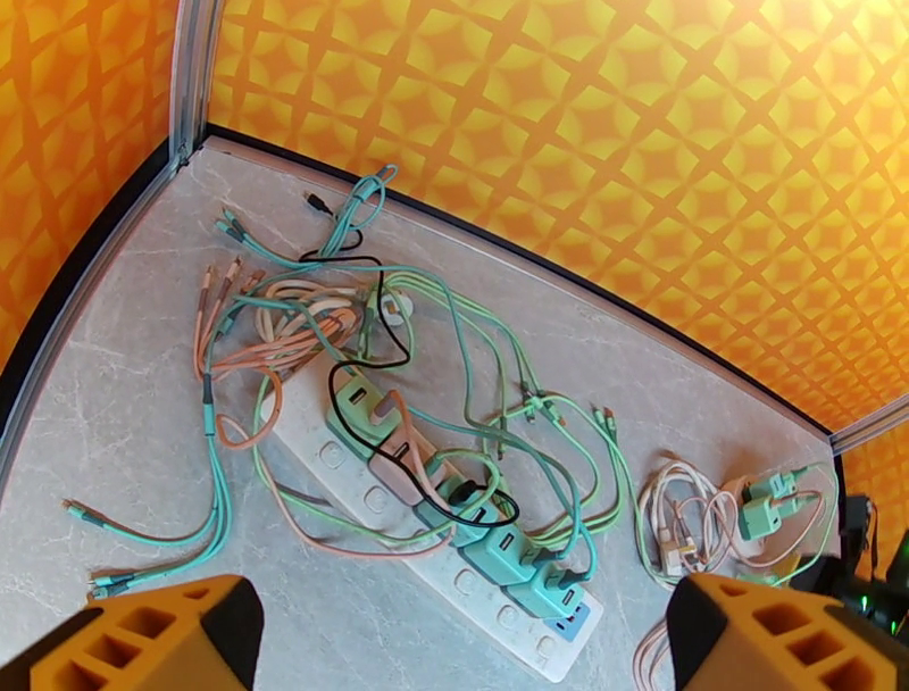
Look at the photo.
Input: How far are the gripper fingertips from the power strip near (547, 646)?
[1] 27.2 centimetres
[2] 57.8 centimetres
[3] 18.6 centimetres
[4] 39.6 centimetres
Output: [1] 27.2 centimetres
